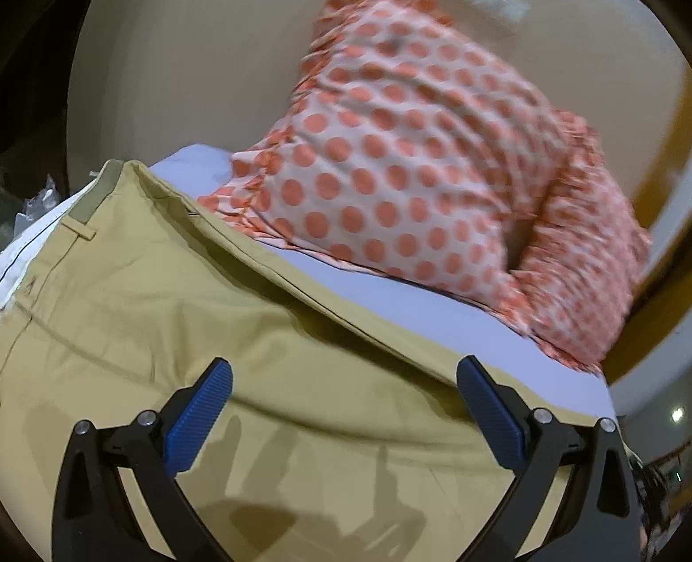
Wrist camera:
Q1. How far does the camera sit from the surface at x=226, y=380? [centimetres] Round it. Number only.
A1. 10

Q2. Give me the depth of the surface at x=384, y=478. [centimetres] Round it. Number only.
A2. 16

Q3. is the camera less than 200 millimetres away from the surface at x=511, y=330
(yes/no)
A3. No.

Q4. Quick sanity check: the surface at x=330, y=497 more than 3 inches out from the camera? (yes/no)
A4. Yes.

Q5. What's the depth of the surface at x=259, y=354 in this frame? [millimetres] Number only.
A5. 174

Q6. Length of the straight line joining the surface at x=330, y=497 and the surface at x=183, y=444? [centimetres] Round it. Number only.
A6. 13

